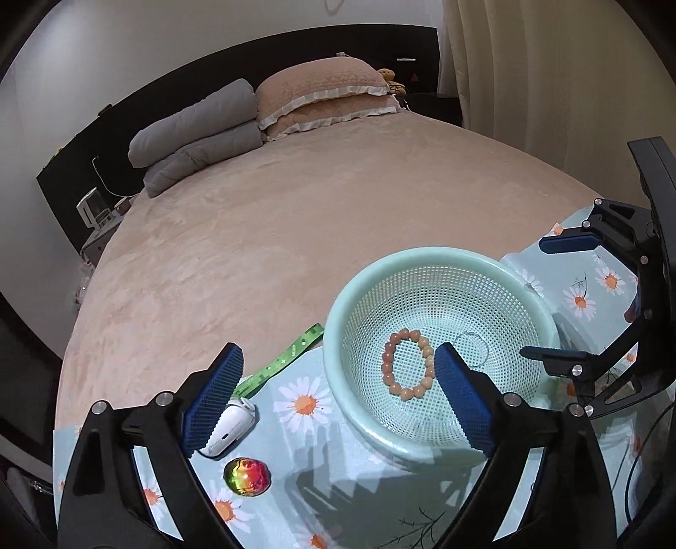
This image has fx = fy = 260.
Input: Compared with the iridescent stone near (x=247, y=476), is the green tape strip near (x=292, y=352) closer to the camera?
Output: no
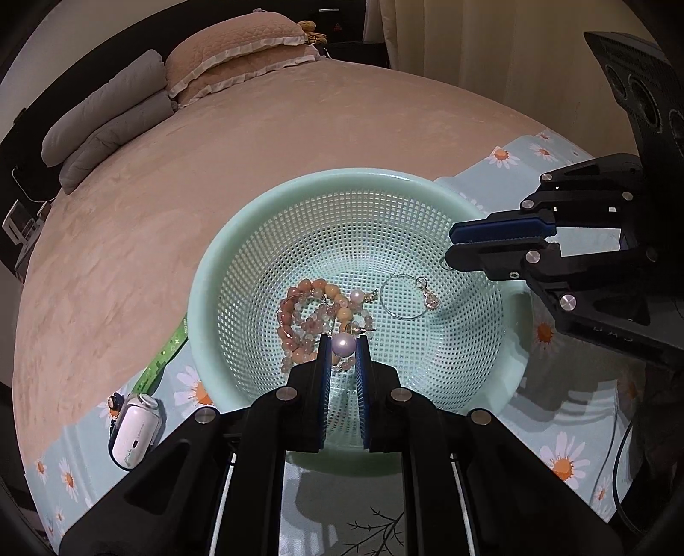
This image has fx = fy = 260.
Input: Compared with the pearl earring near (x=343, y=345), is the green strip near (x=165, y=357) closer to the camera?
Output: no
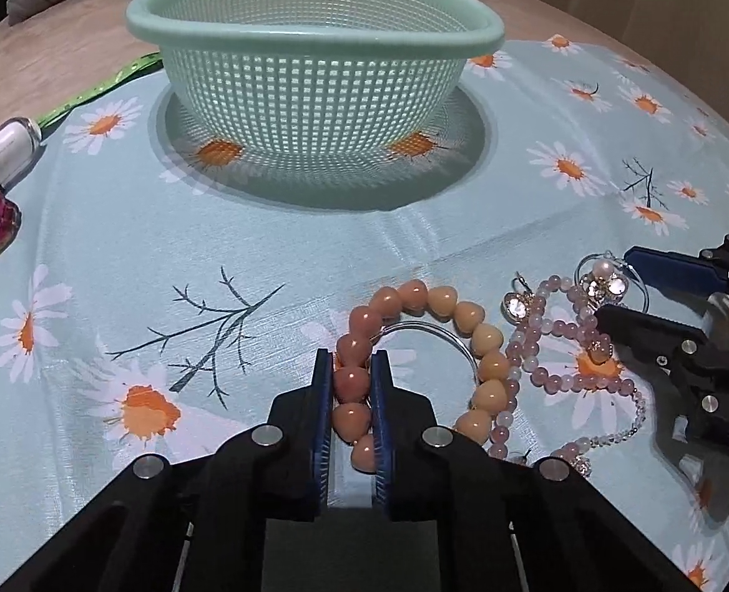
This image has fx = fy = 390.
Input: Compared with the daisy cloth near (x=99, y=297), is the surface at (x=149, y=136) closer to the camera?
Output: no
